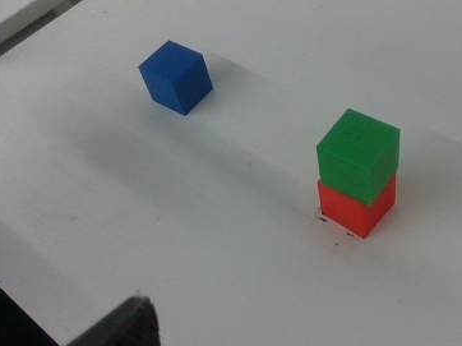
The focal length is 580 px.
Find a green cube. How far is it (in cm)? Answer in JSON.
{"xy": [357, 148], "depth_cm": 45.3}
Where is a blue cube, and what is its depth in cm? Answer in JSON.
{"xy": [172, 69], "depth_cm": 60.1}
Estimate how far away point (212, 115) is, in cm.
63.0
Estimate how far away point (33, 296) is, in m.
0.525
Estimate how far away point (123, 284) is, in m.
0.523
